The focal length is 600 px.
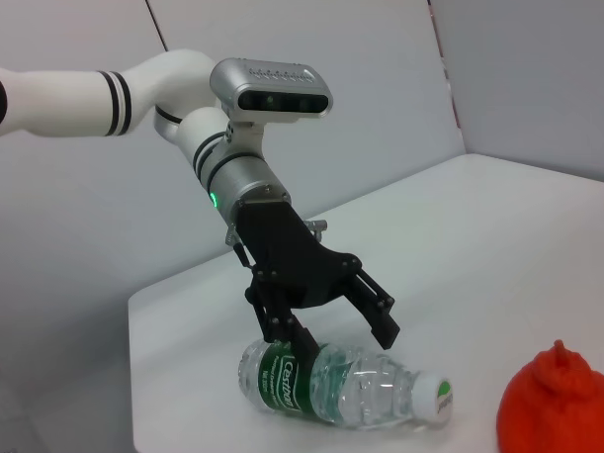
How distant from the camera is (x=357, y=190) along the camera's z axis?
37.84 inches

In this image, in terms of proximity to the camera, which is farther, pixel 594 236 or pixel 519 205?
pixel 519 205

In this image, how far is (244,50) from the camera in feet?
2.750

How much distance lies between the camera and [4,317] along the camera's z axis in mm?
847

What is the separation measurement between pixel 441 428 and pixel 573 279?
217mm

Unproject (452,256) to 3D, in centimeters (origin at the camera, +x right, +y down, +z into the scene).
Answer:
(16.9, 3.4, 67.6)

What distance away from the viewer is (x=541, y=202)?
732mm

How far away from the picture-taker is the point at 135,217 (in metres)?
0.860

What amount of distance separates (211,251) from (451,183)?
1.232ft

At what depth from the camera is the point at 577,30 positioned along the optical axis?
67.8 cm

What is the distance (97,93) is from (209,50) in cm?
35.6

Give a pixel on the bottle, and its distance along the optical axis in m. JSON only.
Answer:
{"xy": [340, 386], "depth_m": 0.446}

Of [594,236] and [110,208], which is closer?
[594,236]

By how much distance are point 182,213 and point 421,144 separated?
1.298 ft

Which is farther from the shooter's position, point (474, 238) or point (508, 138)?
point (508, 138)

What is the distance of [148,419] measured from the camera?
57.2 cm

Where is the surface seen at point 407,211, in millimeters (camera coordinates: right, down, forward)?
(149, -22, 845)

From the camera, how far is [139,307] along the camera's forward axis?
0.835 metres
